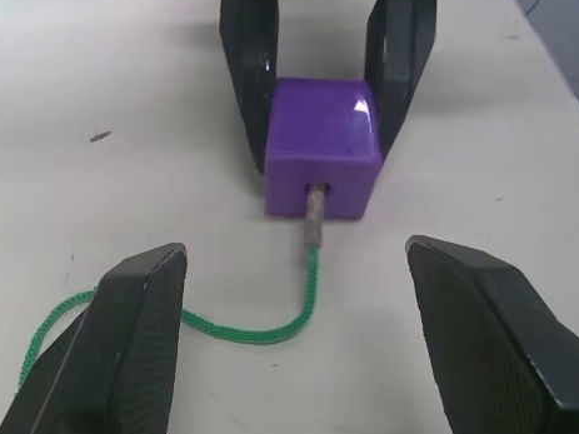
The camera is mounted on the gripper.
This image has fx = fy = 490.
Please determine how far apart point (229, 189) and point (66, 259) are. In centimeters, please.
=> It comes to 5.1 cm.
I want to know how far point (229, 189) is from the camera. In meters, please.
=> 0.148 m or so.
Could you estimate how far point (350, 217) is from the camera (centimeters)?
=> 14.0 cm, roughly.
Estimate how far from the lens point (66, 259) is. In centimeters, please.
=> Close to 13.4 cm.
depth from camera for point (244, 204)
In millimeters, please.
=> Around 146 mm.
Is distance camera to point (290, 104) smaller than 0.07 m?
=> no
